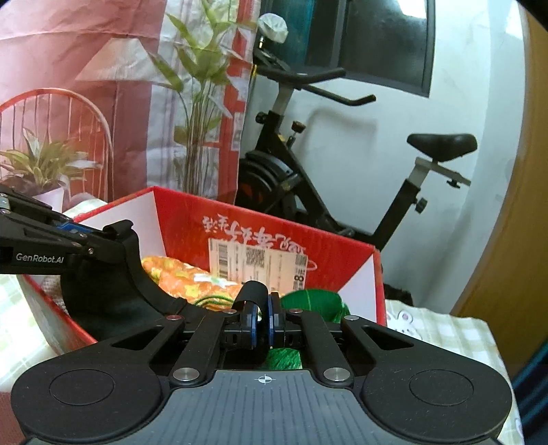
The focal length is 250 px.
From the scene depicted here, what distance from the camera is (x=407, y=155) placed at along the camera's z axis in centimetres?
92.3

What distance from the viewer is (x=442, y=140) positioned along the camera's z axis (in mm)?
571

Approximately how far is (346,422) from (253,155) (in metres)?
1.056

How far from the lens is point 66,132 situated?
0.431 meters

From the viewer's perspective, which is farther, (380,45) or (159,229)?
(380,45)

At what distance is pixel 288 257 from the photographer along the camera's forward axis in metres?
0.296

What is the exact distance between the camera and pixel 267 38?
3.667 feet

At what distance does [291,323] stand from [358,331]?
0.028 meters

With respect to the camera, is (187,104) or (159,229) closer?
(159,229)

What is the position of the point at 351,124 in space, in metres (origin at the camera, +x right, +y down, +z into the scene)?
(0.400, -0.519, 1.026)

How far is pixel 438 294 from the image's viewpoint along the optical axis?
789 millimetres

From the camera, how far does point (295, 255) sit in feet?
0.961

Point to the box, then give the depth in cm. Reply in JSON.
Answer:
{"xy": [178, 219], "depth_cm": 33.4}

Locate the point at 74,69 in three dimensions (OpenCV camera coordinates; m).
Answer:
(-0.433, -0.390, 0.365)

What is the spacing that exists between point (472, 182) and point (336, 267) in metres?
0.945

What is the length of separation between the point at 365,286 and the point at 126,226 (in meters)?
0.218

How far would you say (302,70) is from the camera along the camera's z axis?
3.845 ft

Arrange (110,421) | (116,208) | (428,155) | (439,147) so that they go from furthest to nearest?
(428,155), (439,147), (116,208), (110,421)
